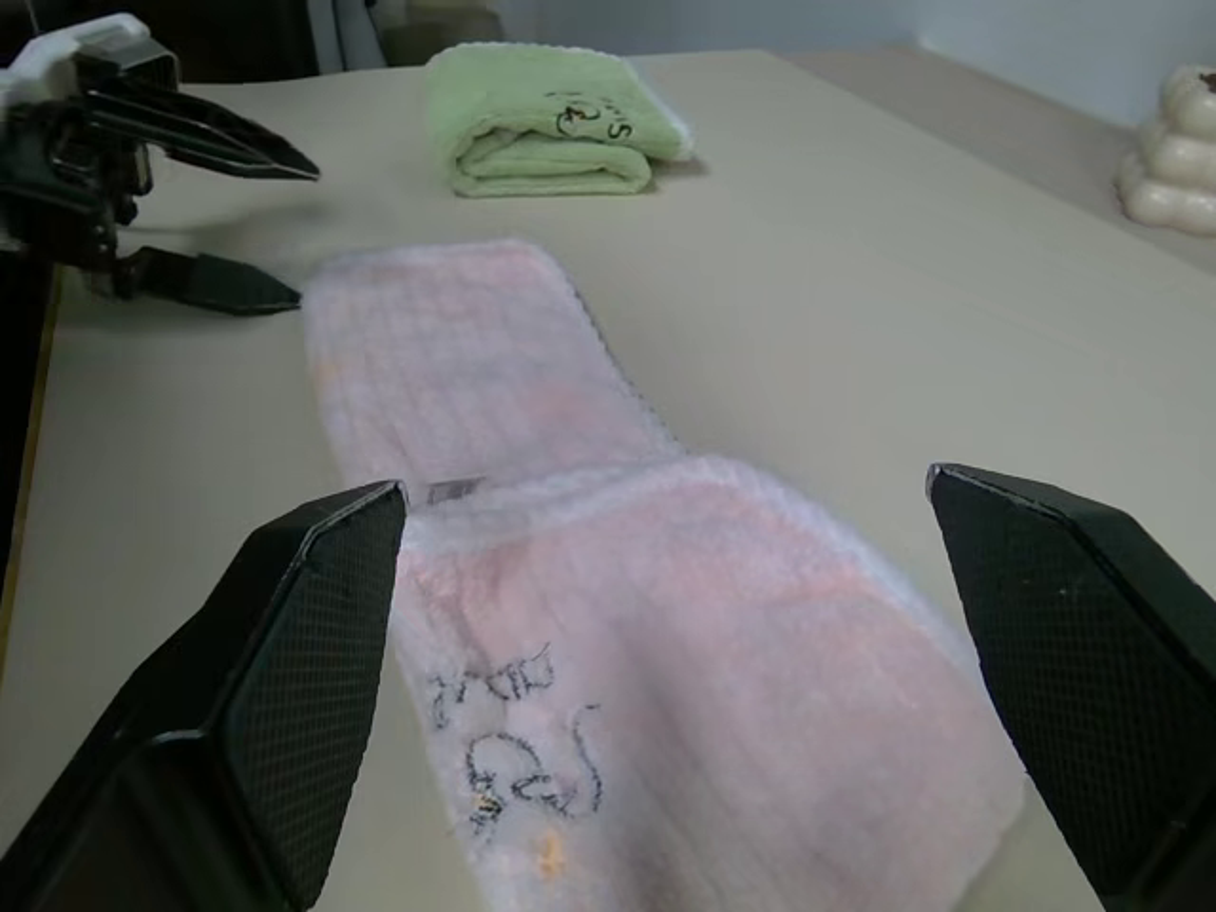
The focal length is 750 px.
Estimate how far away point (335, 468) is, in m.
0.27
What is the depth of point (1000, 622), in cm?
8.4
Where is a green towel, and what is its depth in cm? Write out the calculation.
Pixel: (525, 118)
Edges: (428, 120), (679, 120)
Size in pixels = 679 - 428 = 251 px
True size: about 15.4 cm
Depth = focal length * true size / size in pixels = 750 * 15.4 / 251 = 46.0 cm
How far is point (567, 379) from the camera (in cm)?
31.4
